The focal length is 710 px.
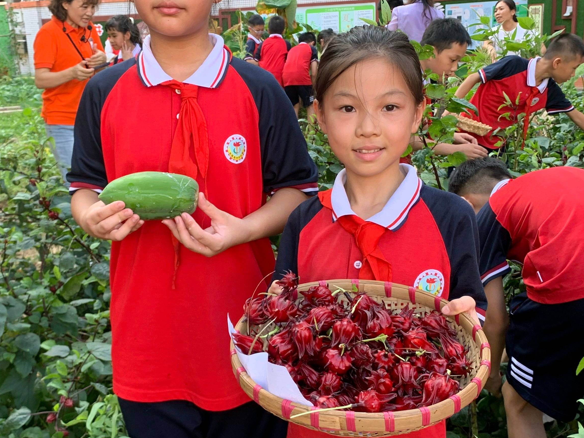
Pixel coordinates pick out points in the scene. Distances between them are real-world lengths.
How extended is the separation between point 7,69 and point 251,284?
65.9 ft

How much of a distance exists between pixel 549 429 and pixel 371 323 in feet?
6.30

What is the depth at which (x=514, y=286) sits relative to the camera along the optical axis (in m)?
3.35

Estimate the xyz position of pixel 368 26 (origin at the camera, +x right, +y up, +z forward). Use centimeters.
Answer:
(21, 54, 204)

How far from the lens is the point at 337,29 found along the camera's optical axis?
47.0ft

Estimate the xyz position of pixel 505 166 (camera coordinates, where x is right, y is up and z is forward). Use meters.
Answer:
(0.99, 0.24, 3.38)

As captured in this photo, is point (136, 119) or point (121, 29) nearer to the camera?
point (136, 119)

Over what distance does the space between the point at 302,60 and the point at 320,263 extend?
21.3 ft

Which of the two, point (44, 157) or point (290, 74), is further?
point (290, 74)

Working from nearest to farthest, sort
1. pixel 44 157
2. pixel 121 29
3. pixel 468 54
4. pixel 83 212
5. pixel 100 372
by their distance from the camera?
pixel 83 212 < pixel 100 372 < pixel 44 157 < pixel 468 54 < pixel 121 29

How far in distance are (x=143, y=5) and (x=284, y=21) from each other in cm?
718

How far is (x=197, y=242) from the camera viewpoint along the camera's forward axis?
1.73m

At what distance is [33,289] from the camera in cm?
292

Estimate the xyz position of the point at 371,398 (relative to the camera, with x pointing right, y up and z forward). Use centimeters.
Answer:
(16, -37, 146)

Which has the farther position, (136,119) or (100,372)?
(100,372)

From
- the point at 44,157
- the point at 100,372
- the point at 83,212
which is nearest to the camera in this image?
the point at 83,212

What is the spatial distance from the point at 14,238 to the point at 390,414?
2.30 metres

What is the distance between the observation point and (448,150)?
3344 millimetres

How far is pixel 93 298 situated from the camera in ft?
10.5

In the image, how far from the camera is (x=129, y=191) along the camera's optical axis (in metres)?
1.69

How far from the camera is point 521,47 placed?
4.72 metres

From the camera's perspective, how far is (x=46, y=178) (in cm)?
404

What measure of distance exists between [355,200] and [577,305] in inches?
44.9
